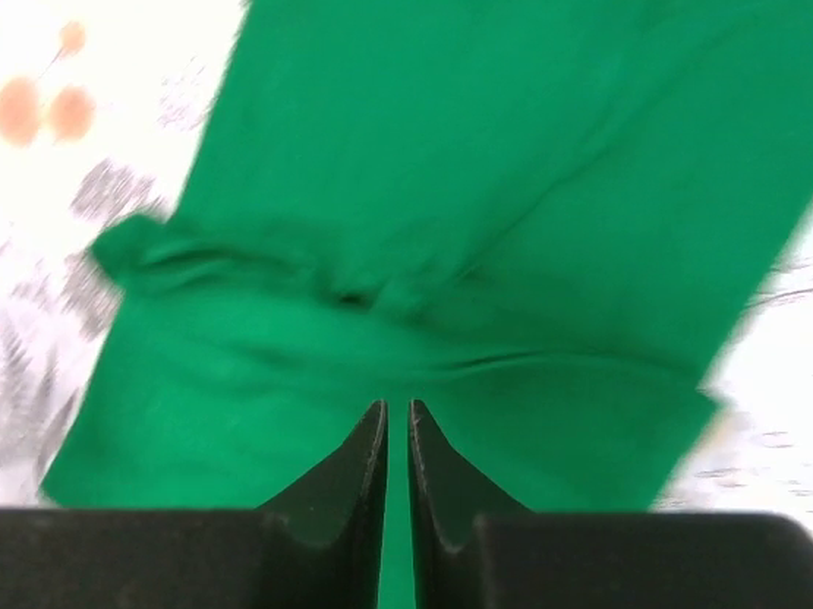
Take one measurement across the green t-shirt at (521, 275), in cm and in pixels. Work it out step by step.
Real span ≈ 22.8 cm
Endpoints: (216, 101), (702, 378)
Span in the image = √((702 − 216)² + (378 − 101)²) = 559 px
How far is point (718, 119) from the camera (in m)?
0.184
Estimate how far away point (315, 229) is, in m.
0.237
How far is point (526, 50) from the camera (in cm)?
20.3
